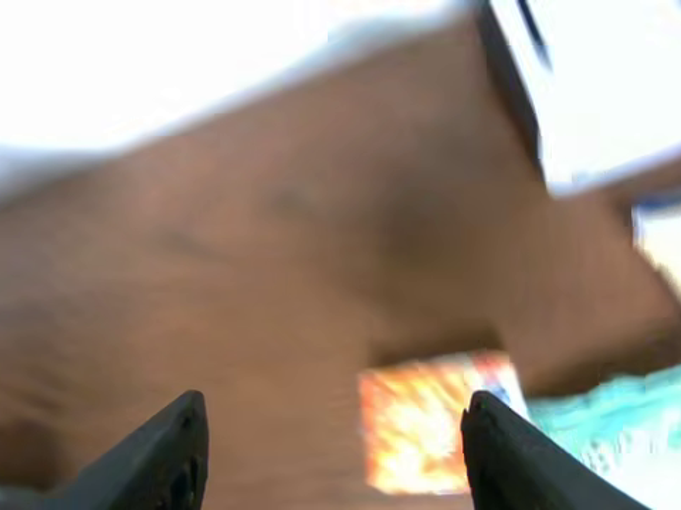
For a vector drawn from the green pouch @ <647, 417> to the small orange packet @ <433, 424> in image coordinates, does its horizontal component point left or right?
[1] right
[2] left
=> 2
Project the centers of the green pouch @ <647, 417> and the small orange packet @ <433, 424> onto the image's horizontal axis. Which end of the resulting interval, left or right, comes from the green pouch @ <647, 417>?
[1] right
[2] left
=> 1
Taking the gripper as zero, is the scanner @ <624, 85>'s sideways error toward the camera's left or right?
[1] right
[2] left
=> 1
